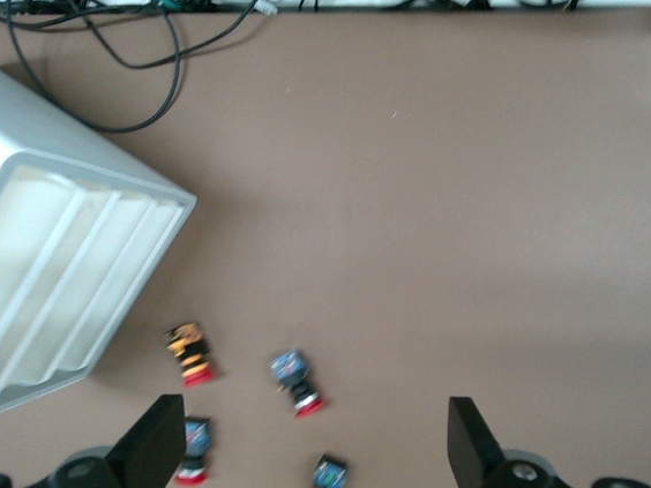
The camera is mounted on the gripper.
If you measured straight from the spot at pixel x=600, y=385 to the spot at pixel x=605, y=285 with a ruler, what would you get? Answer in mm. around 121 mm
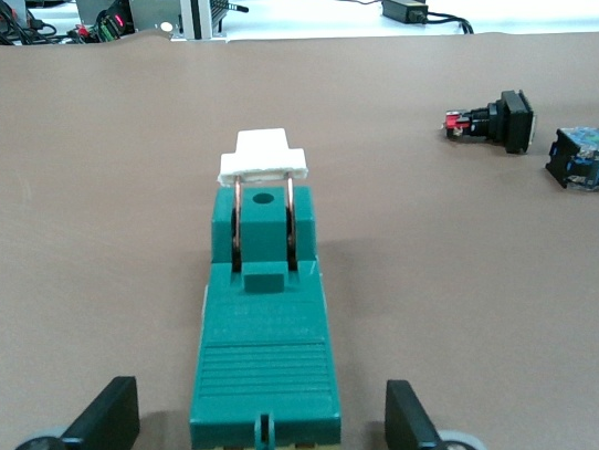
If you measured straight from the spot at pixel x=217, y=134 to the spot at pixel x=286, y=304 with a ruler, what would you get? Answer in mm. around 237 mm
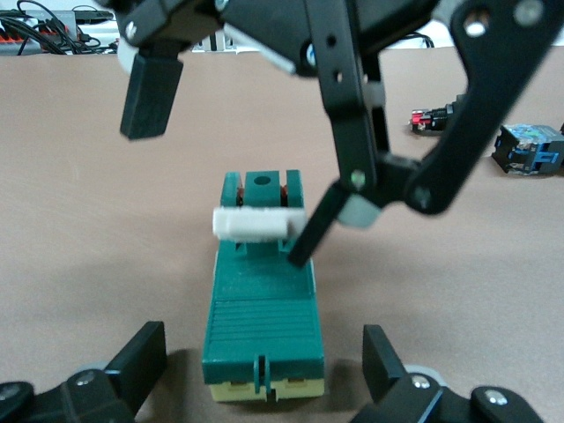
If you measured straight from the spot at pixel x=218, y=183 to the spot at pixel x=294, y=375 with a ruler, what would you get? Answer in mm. around 173 mm
